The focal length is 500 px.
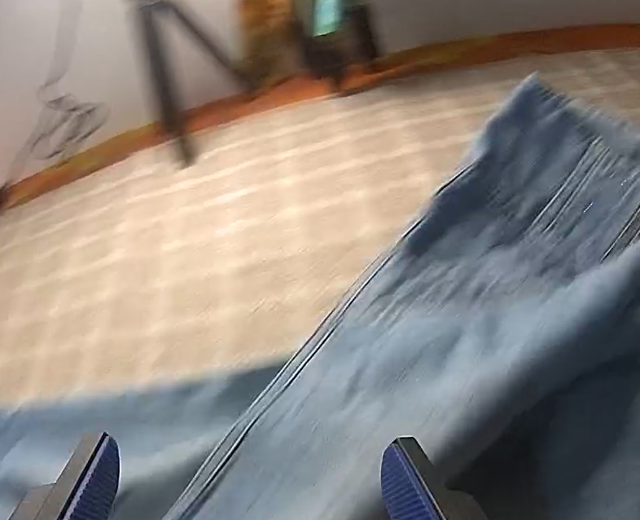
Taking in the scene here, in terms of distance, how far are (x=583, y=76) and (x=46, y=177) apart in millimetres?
583

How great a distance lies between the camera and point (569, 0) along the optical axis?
0.456m

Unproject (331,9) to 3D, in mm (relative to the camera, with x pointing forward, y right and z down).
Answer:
(409, 17, -224)

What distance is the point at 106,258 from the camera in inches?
15.22

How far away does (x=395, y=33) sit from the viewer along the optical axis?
494 millimetres

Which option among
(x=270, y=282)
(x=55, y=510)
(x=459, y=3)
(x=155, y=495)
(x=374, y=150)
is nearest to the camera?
(x=55, y=510)

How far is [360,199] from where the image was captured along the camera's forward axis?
1.143 ft

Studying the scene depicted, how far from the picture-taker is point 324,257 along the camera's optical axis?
0.318m

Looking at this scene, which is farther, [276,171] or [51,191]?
[51,191]

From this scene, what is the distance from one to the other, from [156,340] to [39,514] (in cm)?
24.6

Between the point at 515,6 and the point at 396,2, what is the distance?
133mm

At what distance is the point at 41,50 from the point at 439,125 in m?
0.387

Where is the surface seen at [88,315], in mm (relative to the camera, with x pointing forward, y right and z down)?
(344, -172, 40)

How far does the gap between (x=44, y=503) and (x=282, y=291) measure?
0.238m

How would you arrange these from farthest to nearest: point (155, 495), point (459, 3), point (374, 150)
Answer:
point (459, 3) → point (374, 150) → point (155, 495)

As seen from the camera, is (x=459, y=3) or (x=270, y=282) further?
(x=459, y=3)

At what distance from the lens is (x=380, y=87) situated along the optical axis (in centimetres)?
45.2

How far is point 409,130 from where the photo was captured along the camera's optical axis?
0.392 m

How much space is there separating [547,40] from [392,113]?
21.7cm

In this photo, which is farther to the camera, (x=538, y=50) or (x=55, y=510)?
(x=538, y=50)

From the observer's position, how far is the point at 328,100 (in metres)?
0.460

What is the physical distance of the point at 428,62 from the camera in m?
0.468

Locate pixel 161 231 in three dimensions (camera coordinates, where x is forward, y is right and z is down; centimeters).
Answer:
(38.7, -12.6, -2.4)
